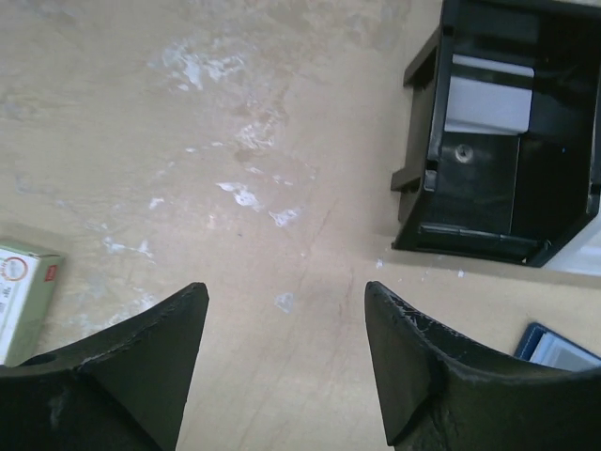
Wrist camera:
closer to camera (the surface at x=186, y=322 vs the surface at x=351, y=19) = surface at x=186, y=322
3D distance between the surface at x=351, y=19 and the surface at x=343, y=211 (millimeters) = 166
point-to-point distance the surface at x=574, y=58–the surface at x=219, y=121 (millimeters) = 275
